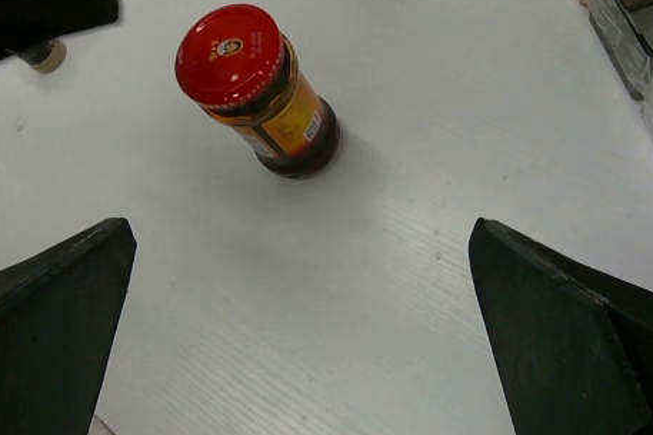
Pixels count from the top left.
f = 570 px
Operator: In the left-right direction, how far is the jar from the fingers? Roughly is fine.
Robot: left: 0.02 m
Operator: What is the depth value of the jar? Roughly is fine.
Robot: 0.31 m
